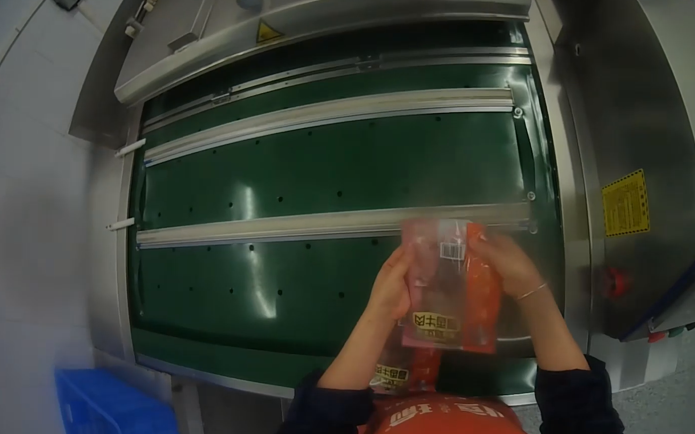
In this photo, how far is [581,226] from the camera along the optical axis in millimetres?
513

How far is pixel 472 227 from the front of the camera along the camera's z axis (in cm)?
42.9

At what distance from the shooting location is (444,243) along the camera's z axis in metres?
0.422

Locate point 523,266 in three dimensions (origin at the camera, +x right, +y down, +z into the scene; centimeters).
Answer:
(23.5, 6.5, 36.7)

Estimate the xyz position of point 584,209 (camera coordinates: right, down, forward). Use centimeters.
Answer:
(49.0, -2.7, 51.4)

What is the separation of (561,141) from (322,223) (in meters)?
0.545

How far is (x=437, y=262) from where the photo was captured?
1.413ft

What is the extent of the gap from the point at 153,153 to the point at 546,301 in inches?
43.49

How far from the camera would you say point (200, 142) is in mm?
822

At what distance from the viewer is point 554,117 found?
54.1cm

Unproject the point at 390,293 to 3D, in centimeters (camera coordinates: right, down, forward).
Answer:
(6.0, 10.9, 43.2)

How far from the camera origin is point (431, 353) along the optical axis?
0.553m

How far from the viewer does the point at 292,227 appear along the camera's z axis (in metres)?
0.677

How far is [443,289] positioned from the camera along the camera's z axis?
43.1cm

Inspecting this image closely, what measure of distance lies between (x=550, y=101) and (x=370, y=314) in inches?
22.95
